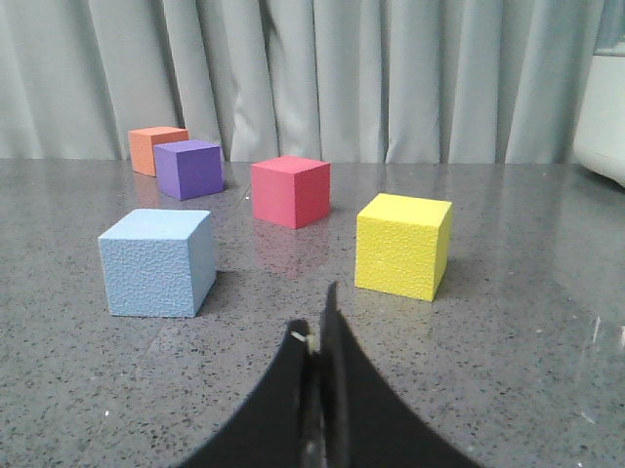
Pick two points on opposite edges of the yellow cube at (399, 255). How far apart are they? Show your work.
Physical size ~ 8.2 cm
Endpoints: (395, 295), (407, 196)
Apparent size = sqrt((407 - 395)**2 + (295 - 196)**2) = 100 px
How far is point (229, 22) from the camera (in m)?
0.720
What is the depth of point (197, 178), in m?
0.593
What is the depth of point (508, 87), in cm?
73.2
